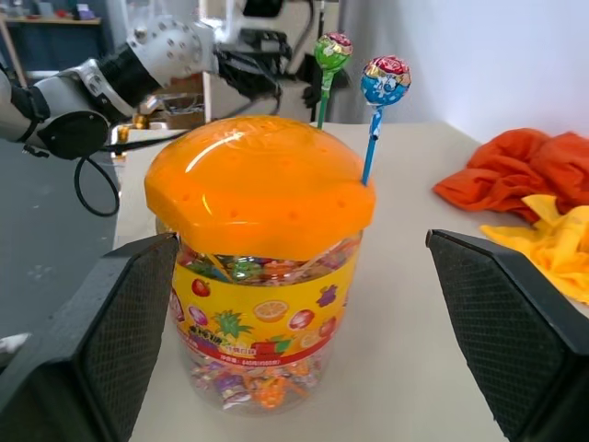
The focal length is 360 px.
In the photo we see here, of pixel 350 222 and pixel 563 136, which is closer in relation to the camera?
pixel 350 222

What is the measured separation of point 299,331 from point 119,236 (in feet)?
0.964

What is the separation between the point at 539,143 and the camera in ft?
2.086

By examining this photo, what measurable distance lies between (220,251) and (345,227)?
2.77 inches

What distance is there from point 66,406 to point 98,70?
37.2cm

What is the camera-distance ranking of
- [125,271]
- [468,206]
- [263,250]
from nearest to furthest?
1. [125,271]
2. [263,250]
3. [468,206]

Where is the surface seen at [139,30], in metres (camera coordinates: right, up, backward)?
(-0.142, 0.180, -0.343)

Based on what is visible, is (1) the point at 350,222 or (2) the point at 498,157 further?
(2) the point at 498,157

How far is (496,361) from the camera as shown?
0.234 feet

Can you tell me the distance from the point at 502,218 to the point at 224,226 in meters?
0.529

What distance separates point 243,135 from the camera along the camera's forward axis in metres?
0.237

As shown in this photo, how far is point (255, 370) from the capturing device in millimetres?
255

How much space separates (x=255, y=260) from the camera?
0.202m

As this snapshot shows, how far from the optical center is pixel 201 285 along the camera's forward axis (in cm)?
21.5

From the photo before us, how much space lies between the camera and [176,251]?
0.101 meters

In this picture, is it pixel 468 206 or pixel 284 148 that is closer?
pixel 284 148

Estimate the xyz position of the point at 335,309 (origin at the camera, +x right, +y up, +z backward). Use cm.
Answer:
(3.3, -6.2, -24.9)

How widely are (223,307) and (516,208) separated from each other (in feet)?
1.736

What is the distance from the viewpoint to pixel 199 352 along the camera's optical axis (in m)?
0.256

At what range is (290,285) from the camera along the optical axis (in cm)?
21.1

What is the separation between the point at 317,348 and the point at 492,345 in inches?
8.10

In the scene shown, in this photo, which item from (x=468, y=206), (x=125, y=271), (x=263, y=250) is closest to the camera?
(x=125, y=271)

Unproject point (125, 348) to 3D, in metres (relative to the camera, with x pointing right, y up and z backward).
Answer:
(-0.030, -0.024, -0.067)
